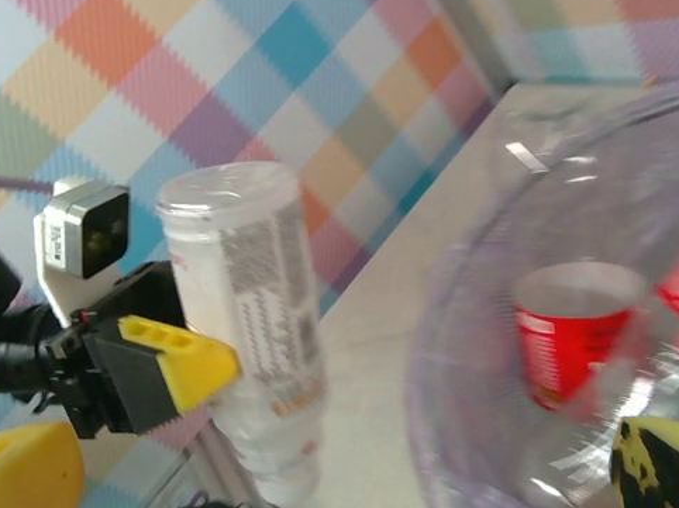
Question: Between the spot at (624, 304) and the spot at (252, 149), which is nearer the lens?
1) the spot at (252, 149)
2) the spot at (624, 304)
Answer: 2

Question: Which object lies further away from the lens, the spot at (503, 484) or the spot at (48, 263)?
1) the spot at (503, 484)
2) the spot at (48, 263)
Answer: 2

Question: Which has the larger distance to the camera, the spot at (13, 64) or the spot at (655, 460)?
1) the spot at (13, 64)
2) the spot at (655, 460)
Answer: 1

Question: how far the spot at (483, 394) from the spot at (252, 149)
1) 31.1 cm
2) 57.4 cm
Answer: 2

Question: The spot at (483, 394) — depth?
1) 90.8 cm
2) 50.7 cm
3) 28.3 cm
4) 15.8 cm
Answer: 3

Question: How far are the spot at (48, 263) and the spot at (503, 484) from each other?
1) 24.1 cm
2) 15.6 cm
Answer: 1

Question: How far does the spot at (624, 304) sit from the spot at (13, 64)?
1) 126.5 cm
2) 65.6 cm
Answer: 2

